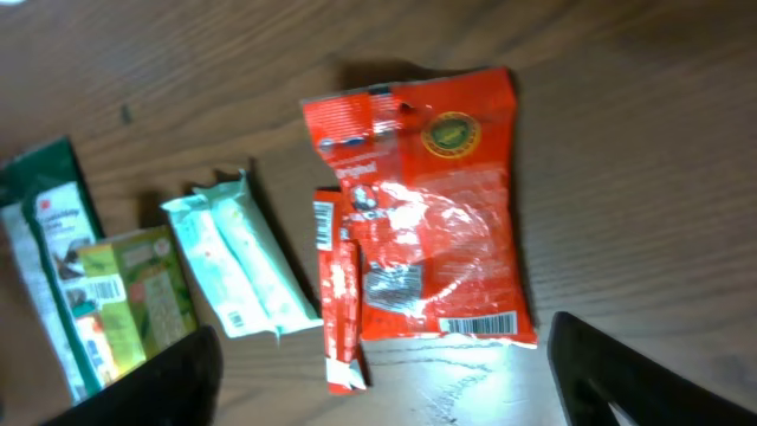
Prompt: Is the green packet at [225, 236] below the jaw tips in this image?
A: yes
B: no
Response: B: no

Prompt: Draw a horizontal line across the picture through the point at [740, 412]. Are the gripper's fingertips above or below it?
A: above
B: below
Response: A: above

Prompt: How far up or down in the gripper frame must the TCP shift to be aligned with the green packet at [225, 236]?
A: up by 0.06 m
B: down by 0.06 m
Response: B: down by 0.06 m

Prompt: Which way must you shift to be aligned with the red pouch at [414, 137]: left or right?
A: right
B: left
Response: A: right

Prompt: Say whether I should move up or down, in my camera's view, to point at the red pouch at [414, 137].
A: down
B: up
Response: B: up

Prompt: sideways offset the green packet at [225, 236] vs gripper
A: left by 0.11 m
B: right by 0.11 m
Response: A: left by 0.11 m

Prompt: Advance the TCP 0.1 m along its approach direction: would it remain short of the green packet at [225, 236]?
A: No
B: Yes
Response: B: Yes

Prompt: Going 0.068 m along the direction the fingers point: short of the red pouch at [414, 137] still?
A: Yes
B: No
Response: A: Yes

